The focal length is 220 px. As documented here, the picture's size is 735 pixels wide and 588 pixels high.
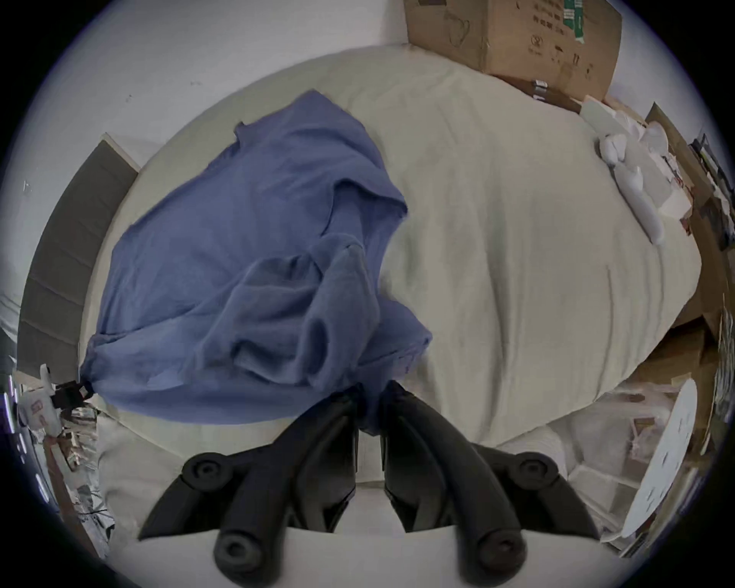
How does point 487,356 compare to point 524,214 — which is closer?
point 487,356

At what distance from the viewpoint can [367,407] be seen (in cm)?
9.0

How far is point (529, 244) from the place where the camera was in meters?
0.134

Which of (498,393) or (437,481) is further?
(498,393)

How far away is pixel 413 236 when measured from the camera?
151mm

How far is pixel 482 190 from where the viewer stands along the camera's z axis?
156 millimetres

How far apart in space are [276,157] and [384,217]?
0.141m

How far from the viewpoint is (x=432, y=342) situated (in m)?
0.124

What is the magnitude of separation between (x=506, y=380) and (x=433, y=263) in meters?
0.091

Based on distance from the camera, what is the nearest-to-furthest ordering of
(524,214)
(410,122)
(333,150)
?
(524,214)
(333,150)
(410,122)

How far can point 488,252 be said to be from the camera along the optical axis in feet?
0.452

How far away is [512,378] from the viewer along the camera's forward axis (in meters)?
0.113

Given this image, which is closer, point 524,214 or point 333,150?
point 524,214

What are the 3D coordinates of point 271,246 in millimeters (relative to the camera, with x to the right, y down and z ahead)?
(-79, -40, 165)

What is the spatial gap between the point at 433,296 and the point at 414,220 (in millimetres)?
61

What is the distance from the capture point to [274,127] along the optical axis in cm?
19.5

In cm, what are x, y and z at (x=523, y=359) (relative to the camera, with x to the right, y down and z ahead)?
(10.1, 4.2, 11.3)

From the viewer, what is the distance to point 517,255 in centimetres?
13.3

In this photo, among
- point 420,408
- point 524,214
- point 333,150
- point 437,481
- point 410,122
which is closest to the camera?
point 437,481

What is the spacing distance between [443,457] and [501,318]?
0.339ft

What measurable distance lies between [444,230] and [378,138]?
0.140 meters

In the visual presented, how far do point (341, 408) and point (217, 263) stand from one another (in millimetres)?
179

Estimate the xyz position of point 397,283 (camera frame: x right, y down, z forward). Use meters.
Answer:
(0.019, -0.007, 0.141)
